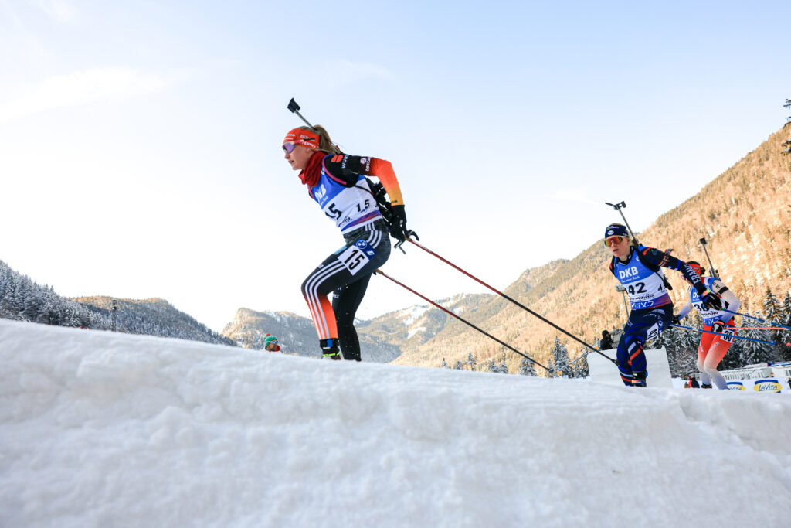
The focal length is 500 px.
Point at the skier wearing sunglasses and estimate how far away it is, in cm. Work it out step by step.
Pixel: (355, 229)
Endpoints: (322, 127), (351, 359)
Size in pixels = sqrt((351 - 322)**2 + (359 - 127)**2) = 234 px
Actual size ~ 119.3 cm
Distance from the camera = focal length * actual size / size in pixels = 500 * 119.3 / 234 = 254.9 cm
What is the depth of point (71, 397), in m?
1.232
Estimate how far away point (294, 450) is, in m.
1.231
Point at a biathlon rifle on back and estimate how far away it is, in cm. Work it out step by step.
Pixel: (373, 186)
Endpoints: (291, 99), (416, 238)
Size in pixels = sqrt((416 - 291)**2 + (238 - 99)**2) = 187 px
Actual size ~ 103.6 cm
Distance from the camera = focal length * actual size / size in pixels = 500 * 103.6 / 187 = 277.0 cm
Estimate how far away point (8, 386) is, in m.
1.220
